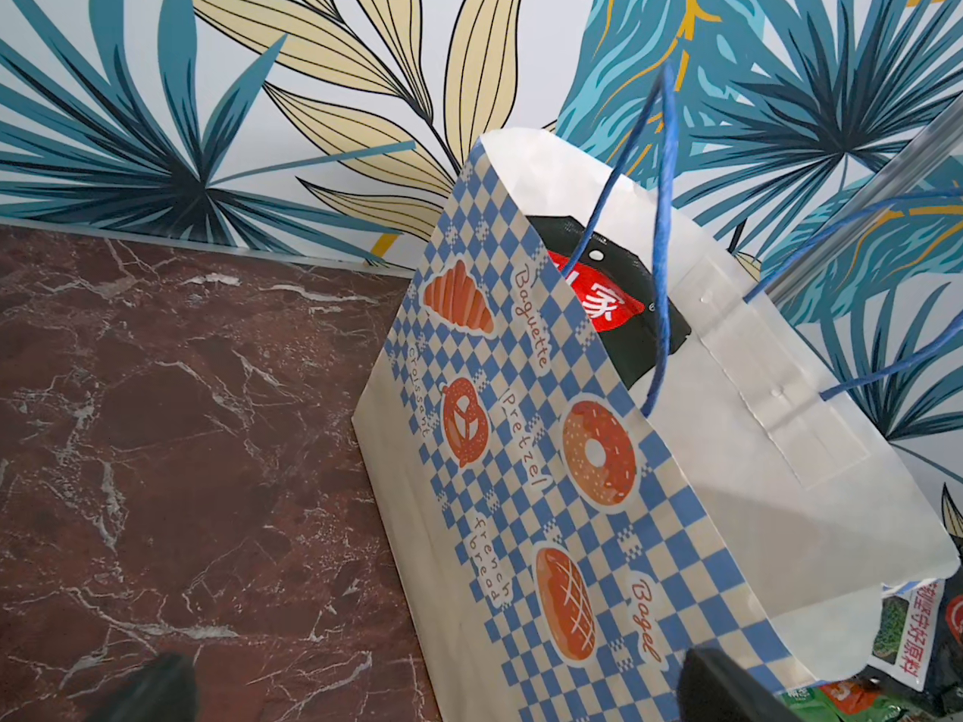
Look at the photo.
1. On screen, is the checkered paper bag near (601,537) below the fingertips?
no
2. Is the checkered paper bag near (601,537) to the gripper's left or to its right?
right
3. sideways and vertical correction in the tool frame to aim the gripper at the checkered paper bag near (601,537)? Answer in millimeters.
right 75 mm and down 76 mm
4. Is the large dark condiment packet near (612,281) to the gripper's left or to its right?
right
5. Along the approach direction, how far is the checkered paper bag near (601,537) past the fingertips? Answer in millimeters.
115 mm
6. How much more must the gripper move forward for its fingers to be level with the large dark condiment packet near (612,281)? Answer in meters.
0.27 m
